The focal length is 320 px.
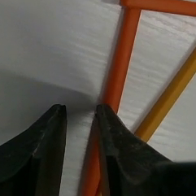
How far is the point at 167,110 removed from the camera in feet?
0.55

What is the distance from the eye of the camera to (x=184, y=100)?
0.17 metres

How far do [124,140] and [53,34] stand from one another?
0.210ft

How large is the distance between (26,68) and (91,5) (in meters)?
0.04

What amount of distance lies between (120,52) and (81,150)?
0.176 feet

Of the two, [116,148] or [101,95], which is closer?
[116,148]

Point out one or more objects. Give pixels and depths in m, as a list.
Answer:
- orange knife (119, 59): 0.150 m

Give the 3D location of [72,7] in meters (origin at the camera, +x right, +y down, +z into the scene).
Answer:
(-0.011, -0.040, 0.137)

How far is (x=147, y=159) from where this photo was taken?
0.08 metres

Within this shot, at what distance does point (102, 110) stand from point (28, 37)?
45 millimetres

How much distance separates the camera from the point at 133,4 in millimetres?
139

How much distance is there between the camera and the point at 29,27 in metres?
0.14

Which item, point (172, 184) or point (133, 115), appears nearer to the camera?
point (172, 184)

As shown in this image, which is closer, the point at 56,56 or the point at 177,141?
the point at 56,56

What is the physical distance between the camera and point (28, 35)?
13.6 cm

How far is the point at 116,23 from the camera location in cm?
14.6

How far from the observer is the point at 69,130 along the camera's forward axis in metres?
0.16

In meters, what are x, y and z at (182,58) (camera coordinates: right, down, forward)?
(0.043, -0.021, 0.164)
